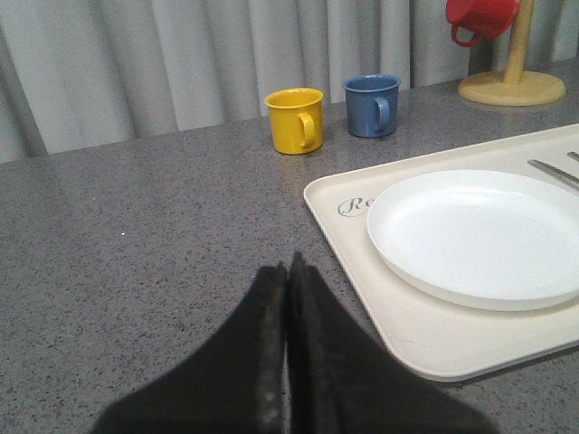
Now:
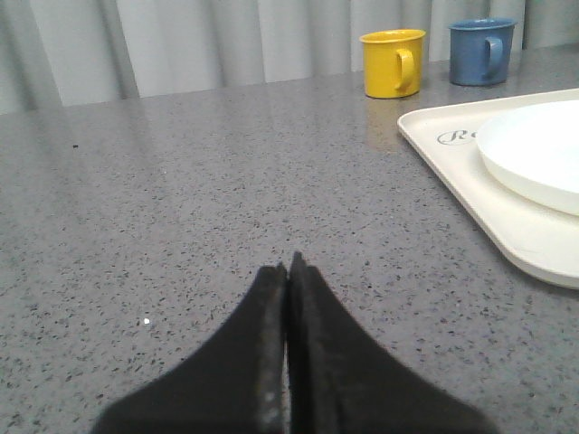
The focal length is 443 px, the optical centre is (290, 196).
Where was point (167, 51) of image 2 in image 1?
[73, 107]
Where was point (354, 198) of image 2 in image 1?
hidden
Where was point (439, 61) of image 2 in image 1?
[339, 104]
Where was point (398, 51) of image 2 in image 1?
[300, 116]
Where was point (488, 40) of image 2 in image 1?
[376, 101]
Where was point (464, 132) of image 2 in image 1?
[360, 200]
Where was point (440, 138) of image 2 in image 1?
[340, 208]
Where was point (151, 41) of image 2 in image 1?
[54, 97]
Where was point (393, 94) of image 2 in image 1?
[299, 151]
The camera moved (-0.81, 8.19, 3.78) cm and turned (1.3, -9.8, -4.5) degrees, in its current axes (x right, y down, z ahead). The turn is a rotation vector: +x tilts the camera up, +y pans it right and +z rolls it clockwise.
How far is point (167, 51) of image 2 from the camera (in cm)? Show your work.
Same point in image 1: (73, 107)
Lens distortion: small
Corrected for the turn = (73, 107) rotated by (-1.3, 9.8, 4.5) degrees = (168, 110)
Shift in y = 110 - 51 = 59 px
Pixels from centre = 110 - 196 = -86 px
Depth = (focal length * move down - pixels from centre * move ahead) / shift = (443 * 8.19 - (-86) * 3.78) / 59 = (3628.17 - (-325.08)) / 59 = 3953.25 / 59 = 67.0 cm
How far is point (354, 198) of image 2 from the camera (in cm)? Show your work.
Same point in image 1: hidden, so can't triangulate
Estimated depth ≈ 32.1 cm
